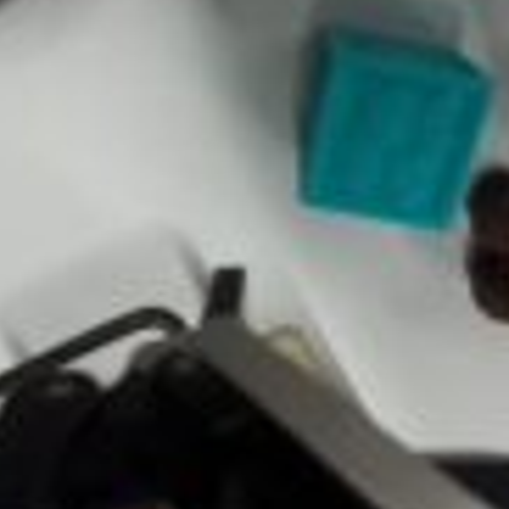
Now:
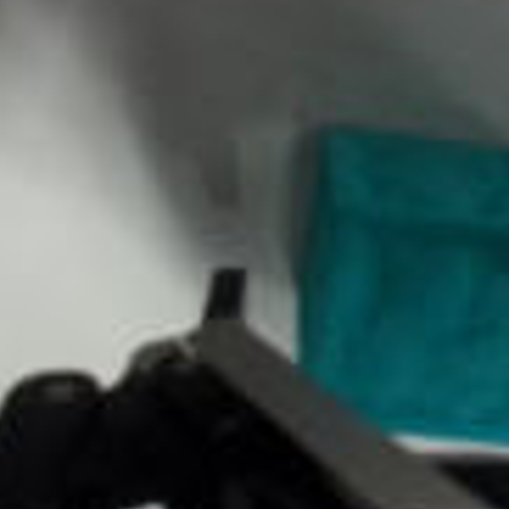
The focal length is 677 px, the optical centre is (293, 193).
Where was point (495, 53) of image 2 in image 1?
out of view
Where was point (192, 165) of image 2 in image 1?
[234, 48]
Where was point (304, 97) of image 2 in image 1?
[313, 4]
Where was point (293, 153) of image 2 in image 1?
[303, 44]
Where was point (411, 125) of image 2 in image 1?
[384, 29]
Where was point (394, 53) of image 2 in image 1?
out of view
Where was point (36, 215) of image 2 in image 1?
[122, 79]
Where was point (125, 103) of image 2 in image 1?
[192, 1]
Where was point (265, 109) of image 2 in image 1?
[286, 11]
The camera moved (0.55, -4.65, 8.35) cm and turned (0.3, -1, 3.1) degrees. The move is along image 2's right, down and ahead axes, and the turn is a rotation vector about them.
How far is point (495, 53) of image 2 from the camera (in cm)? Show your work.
Match in image 1: out of view, so can't triangulate
Depth by eye ≈ 17.0 cm
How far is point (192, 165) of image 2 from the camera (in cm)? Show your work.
Match in image 1: (234, 48)
Lens distortion: small
Without the rotation = (234, 48) rotated by (-0.3, 1, -3.1) degrees = (238, 55)
Parallax in y = 55 − 165 = -110 px
Pixels from centre = 55 − 193 = -138 px
Depth = (focal length × move down − pixels from centre × move ahead) ÷ parallax = (677 × (-4.65) − (-138) × 8.35) ÷ (-110) = (-3148.05 − (-1152.3)) ÷ (-110) = -1995.75 ÷ (-110) = 18.1 cm
